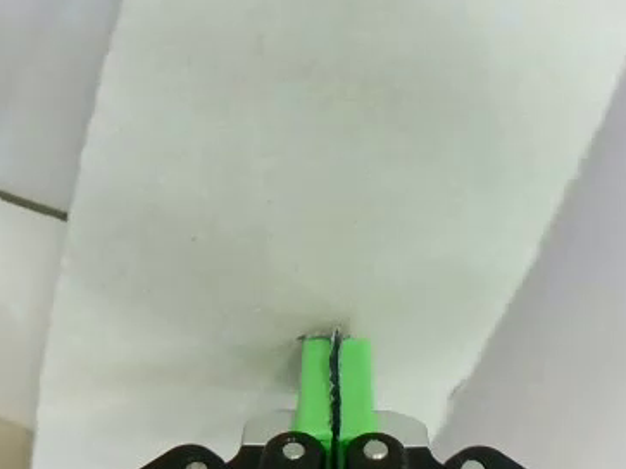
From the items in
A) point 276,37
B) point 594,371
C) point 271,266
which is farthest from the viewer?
point 594,371

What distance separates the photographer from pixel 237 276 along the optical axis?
13.8 centimetres

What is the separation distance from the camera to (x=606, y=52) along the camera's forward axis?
0.378 ft

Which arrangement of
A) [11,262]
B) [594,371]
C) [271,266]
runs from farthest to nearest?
1. [594,371]
2. [11,262]
3. [271,266]

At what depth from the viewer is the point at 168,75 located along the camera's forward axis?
0.383 ft

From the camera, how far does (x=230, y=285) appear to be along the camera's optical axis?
0.139 m

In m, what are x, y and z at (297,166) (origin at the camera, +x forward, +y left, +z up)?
(0.126, 0.003, 0.014)

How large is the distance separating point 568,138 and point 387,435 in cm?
7.1

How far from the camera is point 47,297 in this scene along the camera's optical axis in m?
0.252

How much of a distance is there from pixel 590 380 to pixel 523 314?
5.8 cm

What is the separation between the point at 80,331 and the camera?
14.3 centimetres

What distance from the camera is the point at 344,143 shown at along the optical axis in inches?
4.90

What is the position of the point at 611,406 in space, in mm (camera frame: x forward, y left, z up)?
(285, -151, -88)

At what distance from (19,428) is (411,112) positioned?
26.0 centimetres

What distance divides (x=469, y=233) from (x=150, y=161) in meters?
0.070

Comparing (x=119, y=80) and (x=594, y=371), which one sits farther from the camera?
(x=594, y=371)

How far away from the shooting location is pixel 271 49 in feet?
0.378

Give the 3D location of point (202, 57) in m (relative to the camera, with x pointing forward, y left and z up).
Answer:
(0.116, 0.021, 0.034)

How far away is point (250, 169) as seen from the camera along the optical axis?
0.127 meters

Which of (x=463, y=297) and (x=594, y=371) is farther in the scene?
(x=594, y=371)

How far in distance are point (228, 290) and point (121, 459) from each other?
6.2 cm

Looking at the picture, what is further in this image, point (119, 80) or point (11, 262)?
point (11, 262)

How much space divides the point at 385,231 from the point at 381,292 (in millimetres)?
15
